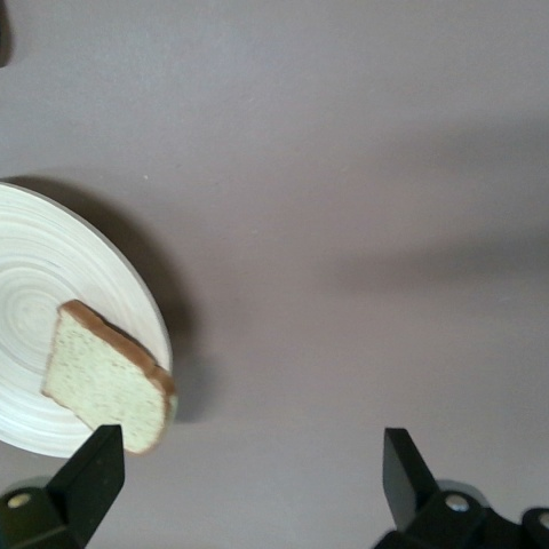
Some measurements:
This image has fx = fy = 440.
how much left or right till im lined up with the plate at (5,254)
a: left: 25 centimeters b: right: 25 centimeters
a
how much left or right till im lined up with the bread
a: left: 16 centimeters b: right: 16 centimeters
a
How far ahead along the tool axis is the bread from the TCP?
a: 24 centimeters b: 11 centimeters
a
Suppose you drive the end effector forward by 39 centimeters. Would you still come up short of the plate?
a: No b: Yes
a
